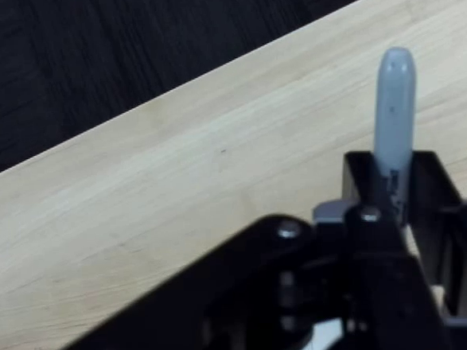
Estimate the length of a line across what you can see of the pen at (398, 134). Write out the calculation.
Real span: about 1.1 cm
Endpoints: (375, 133), (413, 135)
Span in pixels = sqrt((413 - 375)^2 + (135 - 133)^2) = 38 px
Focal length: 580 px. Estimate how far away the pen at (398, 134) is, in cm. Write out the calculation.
Depth = focal length * real span / span in pixels = 580 * 1.1 / 38 = 16.8 cm
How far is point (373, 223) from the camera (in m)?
0.12
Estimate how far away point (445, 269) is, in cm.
13.6
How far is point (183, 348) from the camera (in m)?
0.09
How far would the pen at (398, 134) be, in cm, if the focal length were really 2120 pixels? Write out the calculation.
Depth = focal length * real span / span in pixels = 2120 * 1.1 / 38 = 61.4 cm
